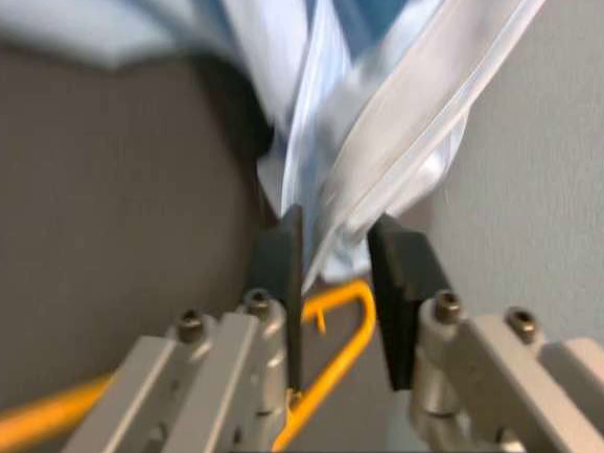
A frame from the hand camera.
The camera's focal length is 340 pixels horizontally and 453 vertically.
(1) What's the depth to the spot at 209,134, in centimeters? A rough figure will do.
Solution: It's about 25 cm away.
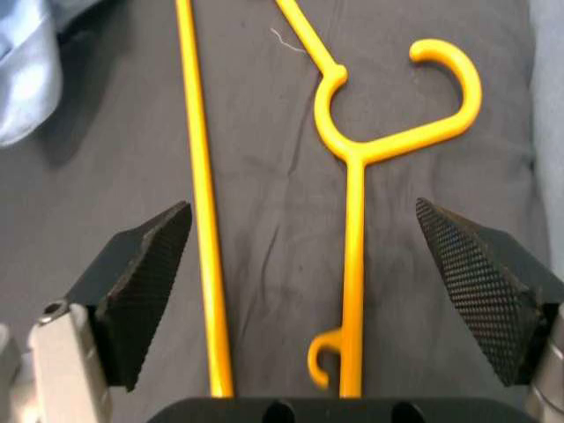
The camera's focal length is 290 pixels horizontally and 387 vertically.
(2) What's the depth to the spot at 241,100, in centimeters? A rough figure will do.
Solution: It's about 20 cm away.
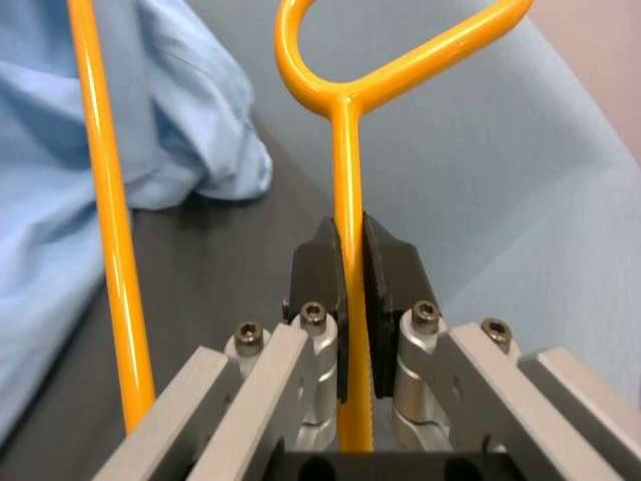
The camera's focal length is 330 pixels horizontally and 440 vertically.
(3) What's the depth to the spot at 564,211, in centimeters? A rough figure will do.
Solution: It's about 44 cm away.
